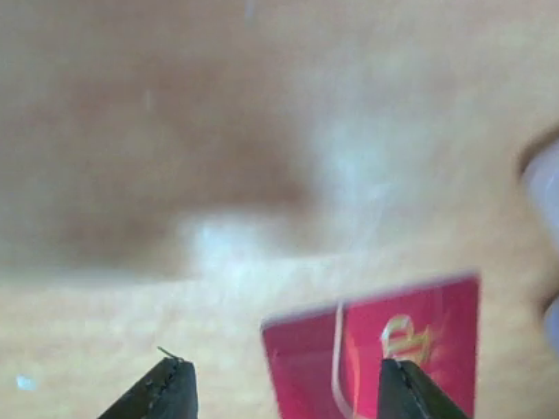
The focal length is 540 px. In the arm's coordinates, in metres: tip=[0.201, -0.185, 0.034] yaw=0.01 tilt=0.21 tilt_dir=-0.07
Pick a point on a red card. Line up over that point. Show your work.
Red card: pixel (326, 353)
Spot straight below the gripper: (262, 297)
Error right in the picture ≈ 0.016 m
Error up in the picture ≈ -0.019 m
Picture right, in the arm's axes = (cos(yaw), sin(yaw)) = (cos(0.01), sin(0.01)) = (1.000, 0.010)
Picture up, in the arm's axes = (-sin(yaw), cos(yaw)) = (-0.010, 1.000)
Move = error right × picture right + error up × picture up = 0.016 × (1.000, 0.010) + (-0.019) × (-0.010, 1.000) = (0.016, -0.019) m
Goal = tip + move = (0.201, -0.185) + (0.016, -0.019) = (0.217, -0.204) m
Distance to move = √(0.016² + (-0.019)²) = 0.025 m
Already lined up (within 0.02 m)? 0.025 ≥ 0.02, so no
